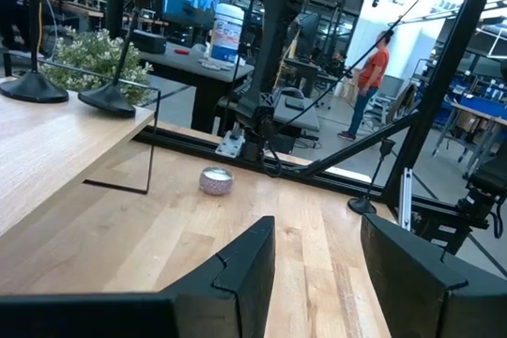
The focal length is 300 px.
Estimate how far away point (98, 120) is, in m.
0.36
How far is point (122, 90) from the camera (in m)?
0.57
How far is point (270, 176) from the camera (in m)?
0.72
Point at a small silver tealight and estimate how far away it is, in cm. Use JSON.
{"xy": [217, 178], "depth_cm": 56.2}
